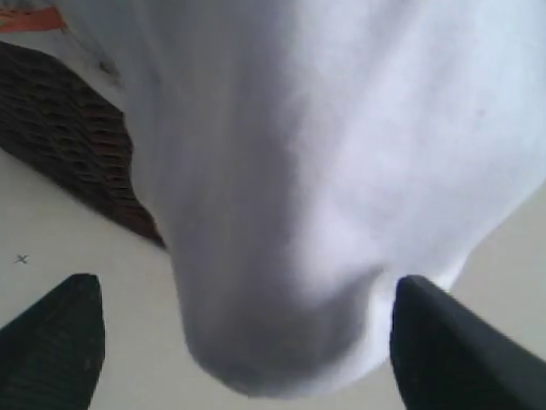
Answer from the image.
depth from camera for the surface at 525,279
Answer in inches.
I'd estimate 17.2 inches.
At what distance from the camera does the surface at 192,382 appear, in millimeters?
362 millimeters or so.
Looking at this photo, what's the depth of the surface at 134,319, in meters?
About 0.378 meters from the camera.
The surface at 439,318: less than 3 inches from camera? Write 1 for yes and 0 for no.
0
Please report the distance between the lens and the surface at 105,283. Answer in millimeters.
It's about 388 millimeters away.
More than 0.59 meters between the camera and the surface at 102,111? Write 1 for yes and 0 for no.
0
